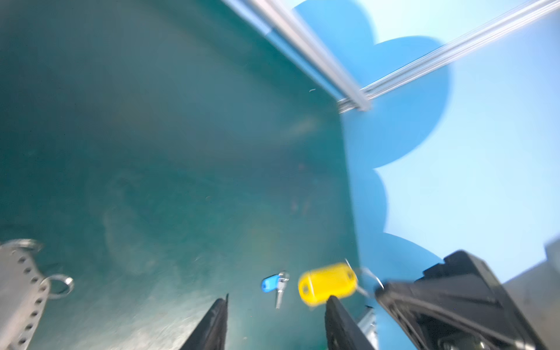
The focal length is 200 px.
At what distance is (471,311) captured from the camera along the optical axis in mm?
126

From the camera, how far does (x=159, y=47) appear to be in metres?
0.283

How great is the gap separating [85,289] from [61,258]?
3.5 centimetres

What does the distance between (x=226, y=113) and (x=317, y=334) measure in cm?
48.9

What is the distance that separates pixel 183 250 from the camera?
0.269 metres

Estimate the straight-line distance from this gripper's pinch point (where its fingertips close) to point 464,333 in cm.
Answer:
13.0

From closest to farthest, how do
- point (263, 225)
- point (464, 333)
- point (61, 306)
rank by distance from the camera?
point (464, 333) → point (61, 306) → point (263, 225)

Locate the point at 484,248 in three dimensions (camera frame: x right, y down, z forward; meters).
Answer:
(0.555, 0.131, 0.517)

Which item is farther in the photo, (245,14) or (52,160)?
(245,14)

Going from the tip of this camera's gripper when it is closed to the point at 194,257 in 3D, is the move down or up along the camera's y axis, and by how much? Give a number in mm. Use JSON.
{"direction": "down", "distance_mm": 32}

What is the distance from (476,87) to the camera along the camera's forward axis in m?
0.532

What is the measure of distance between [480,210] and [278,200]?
0.552m

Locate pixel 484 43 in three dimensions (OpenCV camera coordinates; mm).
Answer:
(551, -376, 520)

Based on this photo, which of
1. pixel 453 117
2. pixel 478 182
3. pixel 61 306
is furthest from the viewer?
pixel 453 117

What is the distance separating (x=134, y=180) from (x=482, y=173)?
2.553 feet

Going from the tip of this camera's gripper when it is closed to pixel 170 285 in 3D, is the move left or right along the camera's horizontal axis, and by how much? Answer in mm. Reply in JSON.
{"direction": "left", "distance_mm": 134}

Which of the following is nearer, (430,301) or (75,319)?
(430,301)

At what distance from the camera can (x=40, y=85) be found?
7.64 inches

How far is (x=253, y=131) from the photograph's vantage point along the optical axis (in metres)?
0.393

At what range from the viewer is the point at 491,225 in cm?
50.9

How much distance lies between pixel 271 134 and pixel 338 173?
31.7 centimetres

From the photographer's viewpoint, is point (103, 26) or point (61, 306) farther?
point (103, 26)

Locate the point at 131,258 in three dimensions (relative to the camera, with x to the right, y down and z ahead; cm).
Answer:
(-16.6, 6.8, 22.6)

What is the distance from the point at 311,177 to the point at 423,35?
1.487ft

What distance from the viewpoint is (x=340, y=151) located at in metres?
0.693

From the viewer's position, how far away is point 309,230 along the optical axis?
0.489 metres

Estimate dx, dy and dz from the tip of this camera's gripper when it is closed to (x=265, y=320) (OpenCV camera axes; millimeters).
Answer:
(-16, 160, 261)
